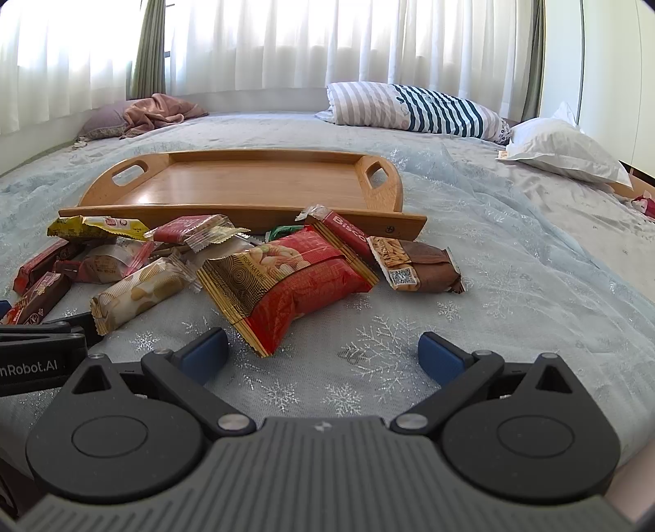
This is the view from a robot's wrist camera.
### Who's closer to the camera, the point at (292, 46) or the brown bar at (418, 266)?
The brown bar at (418, 266), I think.

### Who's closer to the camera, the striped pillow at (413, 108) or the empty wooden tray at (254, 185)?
The empty wooden tray, I think.

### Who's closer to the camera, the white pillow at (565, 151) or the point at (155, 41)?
The white pillow at (565, 151), I think.

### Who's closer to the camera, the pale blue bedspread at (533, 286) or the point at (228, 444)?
The point at (228, 444), I think.

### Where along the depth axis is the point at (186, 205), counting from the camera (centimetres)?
24.3 cm.

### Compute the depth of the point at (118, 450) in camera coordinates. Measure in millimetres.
That's 40 mm.

